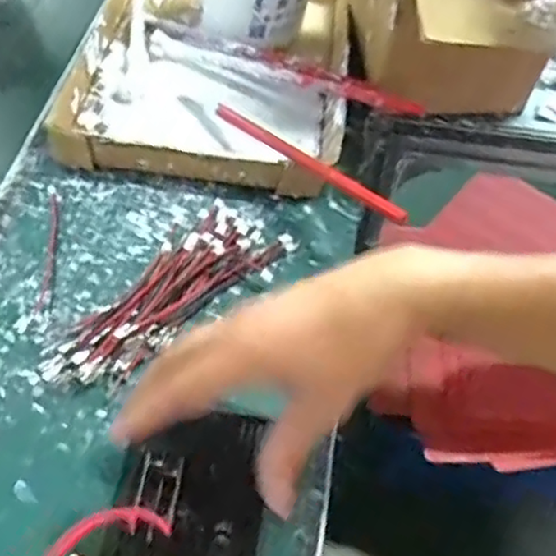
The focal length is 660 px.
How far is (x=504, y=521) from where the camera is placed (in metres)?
1.016

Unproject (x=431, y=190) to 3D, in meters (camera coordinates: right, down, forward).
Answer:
(0.152, -0.089, 0.674)

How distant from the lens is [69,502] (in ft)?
1.253

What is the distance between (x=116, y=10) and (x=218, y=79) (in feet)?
0.447

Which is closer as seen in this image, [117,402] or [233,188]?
[117,402]

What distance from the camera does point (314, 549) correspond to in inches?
14.95

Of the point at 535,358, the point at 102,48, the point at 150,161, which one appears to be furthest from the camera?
the point at 102,48

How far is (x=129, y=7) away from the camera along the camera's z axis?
2.128ft

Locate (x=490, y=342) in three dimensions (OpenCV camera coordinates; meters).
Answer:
(0.108, 0.032, 0.350)

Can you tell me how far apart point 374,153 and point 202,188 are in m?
0.198

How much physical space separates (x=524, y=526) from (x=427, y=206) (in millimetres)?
575

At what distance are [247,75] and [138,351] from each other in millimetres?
300

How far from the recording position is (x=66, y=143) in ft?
1.679

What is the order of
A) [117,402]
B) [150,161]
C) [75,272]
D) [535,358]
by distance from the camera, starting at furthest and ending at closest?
[150,161], [75,272], [117,402], [535,358]

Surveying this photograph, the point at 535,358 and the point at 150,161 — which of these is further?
the point at 150,161

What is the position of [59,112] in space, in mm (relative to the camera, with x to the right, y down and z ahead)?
(-186, -140, 542)

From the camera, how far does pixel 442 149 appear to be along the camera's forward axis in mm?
626

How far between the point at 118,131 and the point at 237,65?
0.129m

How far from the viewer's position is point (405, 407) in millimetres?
935

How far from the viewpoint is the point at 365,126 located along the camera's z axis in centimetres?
61.9

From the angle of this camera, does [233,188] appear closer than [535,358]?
No

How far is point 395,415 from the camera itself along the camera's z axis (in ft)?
3.095
